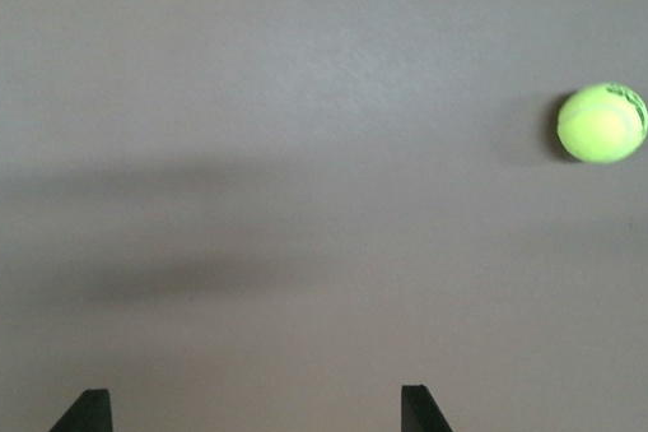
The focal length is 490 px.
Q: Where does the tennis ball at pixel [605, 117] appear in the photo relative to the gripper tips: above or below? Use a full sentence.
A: The tennis ball at pixel [605, 117] appears above the gripper tips in the photo.
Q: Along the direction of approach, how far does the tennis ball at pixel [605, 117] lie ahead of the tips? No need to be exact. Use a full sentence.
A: To be level with the tennis ball at pixel [605, 117], the gripper must still advance 25 centimeters.
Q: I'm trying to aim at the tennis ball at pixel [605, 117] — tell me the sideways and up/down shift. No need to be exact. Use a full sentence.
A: You point straight at the tennis ball at pixel [605, 117] after moving 27 centimeters right and 11 centimeters up.
